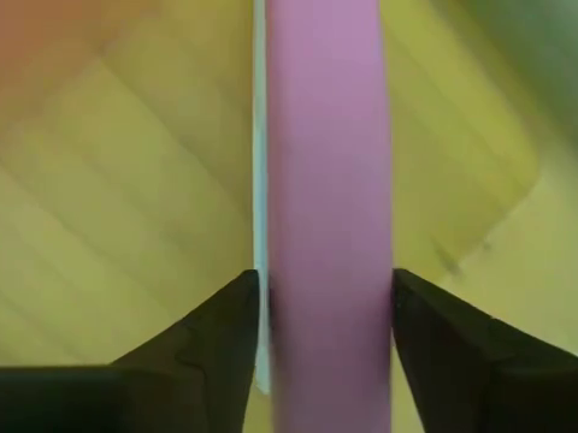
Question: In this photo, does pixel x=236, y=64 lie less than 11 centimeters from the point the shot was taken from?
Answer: no

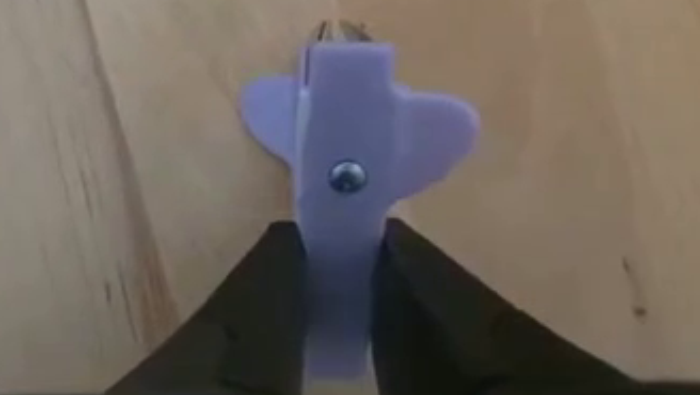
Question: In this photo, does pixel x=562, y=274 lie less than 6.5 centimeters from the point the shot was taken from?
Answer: no

